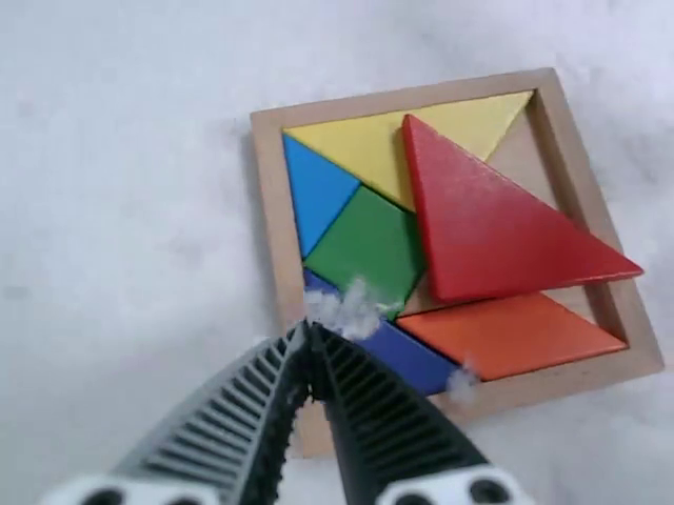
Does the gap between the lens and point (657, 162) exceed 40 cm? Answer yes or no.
No.

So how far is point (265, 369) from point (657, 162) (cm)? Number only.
16.8

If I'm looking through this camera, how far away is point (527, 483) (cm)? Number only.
14.9

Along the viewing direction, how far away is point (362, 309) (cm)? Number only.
15.6

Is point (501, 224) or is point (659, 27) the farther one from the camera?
point (659, 27)

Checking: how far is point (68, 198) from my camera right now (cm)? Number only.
17.3

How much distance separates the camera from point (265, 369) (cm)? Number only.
10.8

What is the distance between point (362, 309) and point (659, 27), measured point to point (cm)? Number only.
17.8

